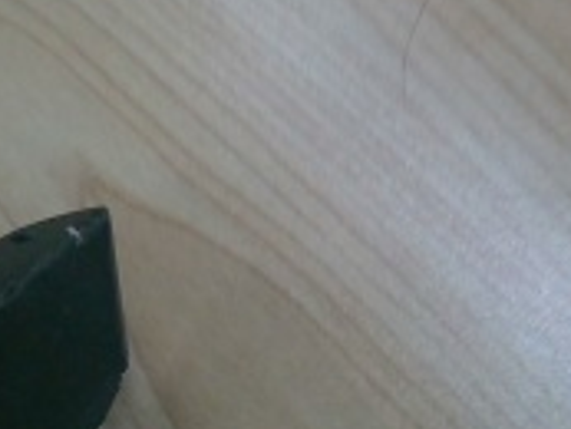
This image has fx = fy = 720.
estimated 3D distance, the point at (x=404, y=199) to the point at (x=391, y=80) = 0.02 meters
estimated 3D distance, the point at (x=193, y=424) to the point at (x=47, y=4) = 0.08 meters
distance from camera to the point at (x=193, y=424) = 0.11 meters
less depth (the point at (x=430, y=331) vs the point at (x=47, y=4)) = The point at (x=430, y=331)
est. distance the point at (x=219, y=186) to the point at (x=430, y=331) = 0.04 meters
